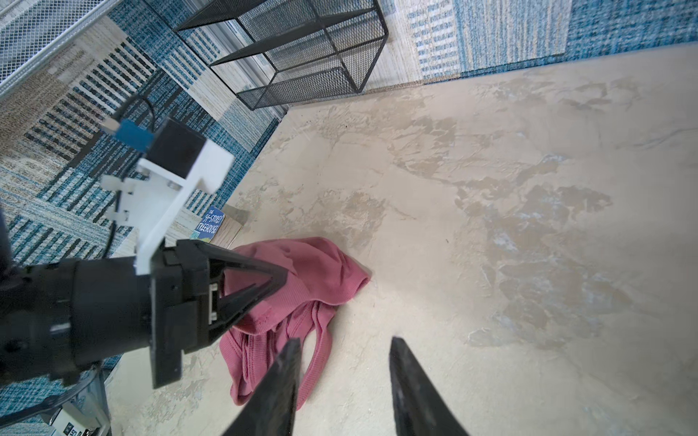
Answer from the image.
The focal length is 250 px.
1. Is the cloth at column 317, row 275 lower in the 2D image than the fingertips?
No
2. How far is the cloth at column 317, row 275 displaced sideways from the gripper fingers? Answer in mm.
Left 30 millimetres
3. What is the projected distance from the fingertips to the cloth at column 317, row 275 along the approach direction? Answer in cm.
16.3 centimetres
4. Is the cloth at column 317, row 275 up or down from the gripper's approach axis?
Down
